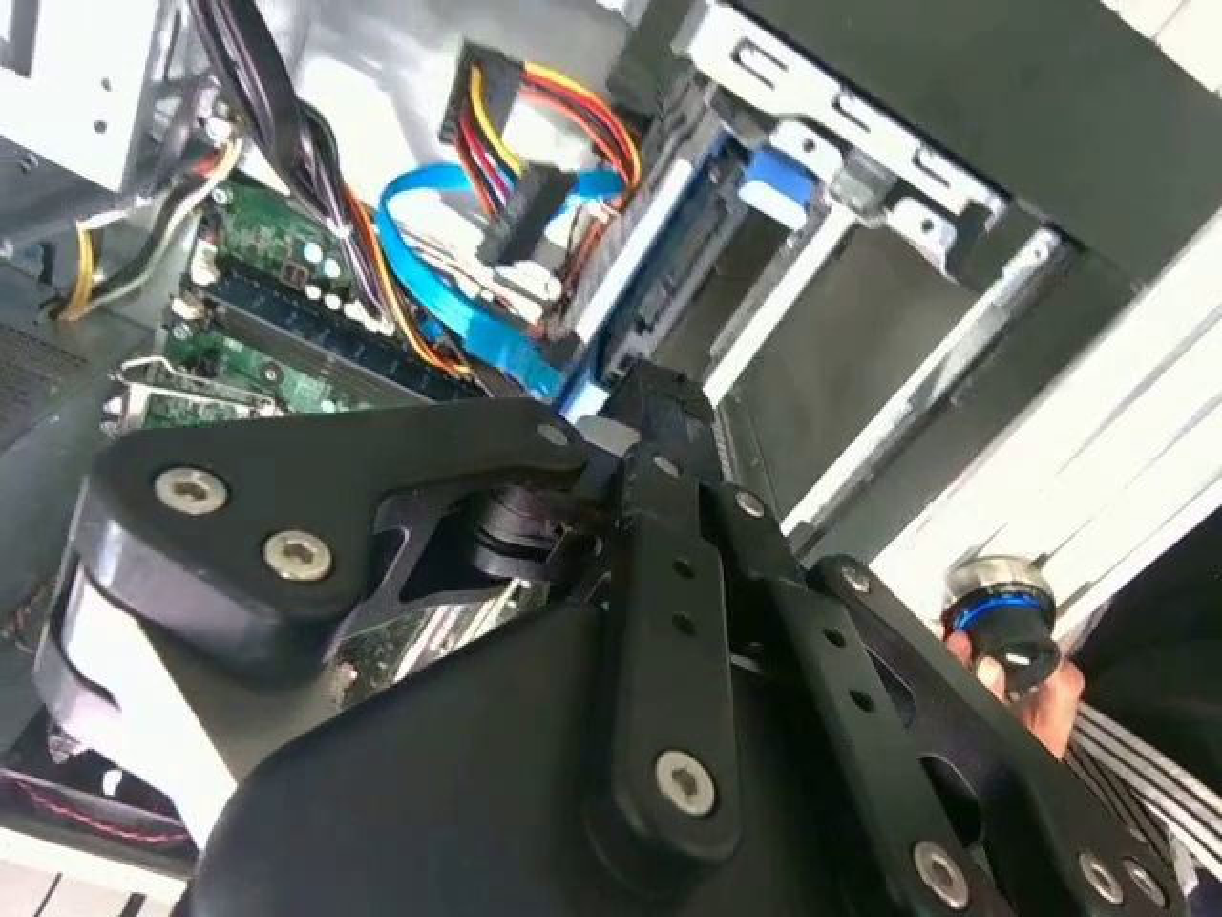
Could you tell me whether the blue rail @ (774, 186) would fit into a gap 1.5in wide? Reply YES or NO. YES.
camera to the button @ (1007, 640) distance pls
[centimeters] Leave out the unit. 41.4
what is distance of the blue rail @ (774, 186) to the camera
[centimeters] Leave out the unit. 17.4
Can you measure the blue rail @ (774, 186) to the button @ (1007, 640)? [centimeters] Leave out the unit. 34.3
